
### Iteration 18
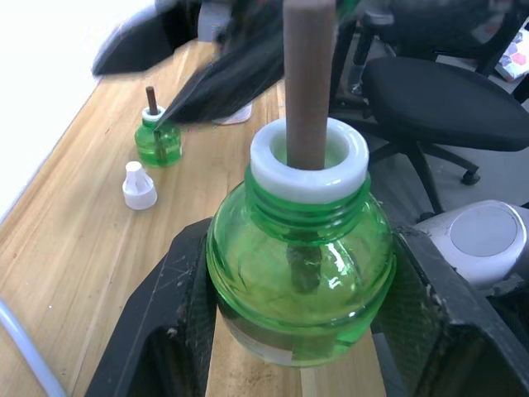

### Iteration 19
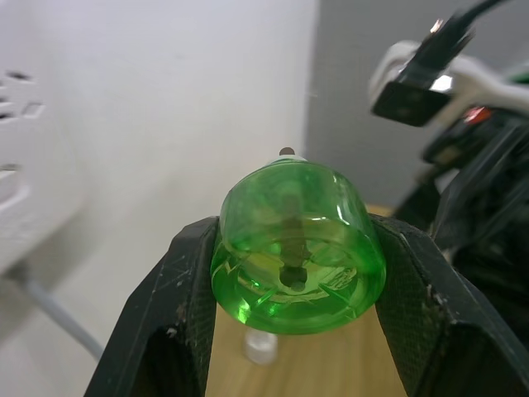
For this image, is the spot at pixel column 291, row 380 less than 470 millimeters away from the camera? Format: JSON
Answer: {"estimate": true}
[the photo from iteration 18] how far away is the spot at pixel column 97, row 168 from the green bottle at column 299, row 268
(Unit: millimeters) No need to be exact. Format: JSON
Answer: {"estimate_mm": 308}
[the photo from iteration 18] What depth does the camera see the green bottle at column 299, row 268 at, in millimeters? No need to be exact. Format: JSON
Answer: {"estimate_mm": 64}
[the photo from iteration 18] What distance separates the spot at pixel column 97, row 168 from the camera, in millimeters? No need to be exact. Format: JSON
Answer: {"estimate_mm": 318}
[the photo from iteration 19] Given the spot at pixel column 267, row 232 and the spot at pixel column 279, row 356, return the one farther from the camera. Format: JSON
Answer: {"estimate": "spot at pixel column 279, row 356"}
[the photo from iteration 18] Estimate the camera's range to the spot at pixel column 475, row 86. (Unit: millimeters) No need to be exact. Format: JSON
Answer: {"estimate_mm": 916}
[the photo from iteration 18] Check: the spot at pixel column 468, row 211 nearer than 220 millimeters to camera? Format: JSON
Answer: {"estimate": false}
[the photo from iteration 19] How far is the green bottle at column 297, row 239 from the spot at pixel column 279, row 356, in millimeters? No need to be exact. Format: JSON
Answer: {"estimate_mm": 306}
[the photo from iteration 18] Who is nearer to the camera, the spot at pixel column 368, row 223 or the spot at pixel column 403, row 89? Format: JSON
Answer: {"estimate": "spot at pixel column 368, row 223"}
